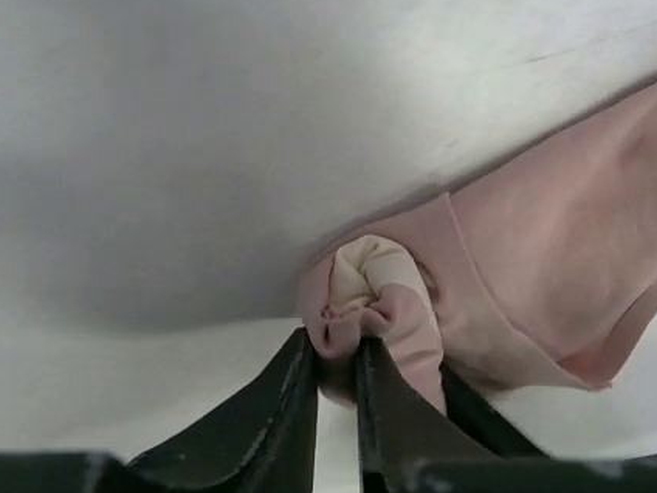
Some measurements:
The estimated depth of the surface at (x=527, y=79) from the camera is 133 mm.
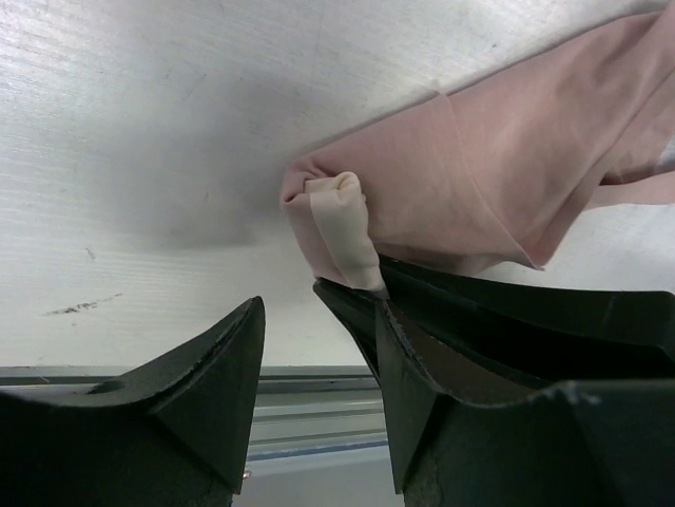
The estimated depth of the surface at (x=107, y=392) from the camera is 68 mm.
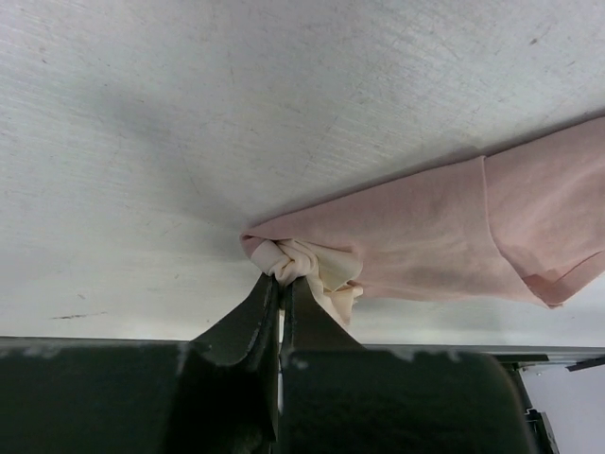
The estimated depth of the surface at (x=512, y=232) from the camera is 137 mm.
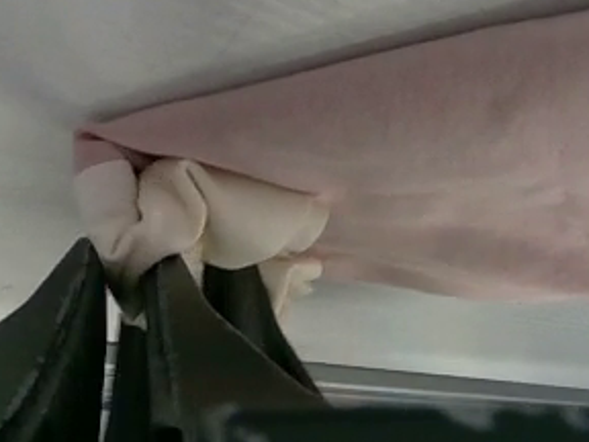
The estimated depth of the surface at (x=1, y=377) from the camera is 80 mm.
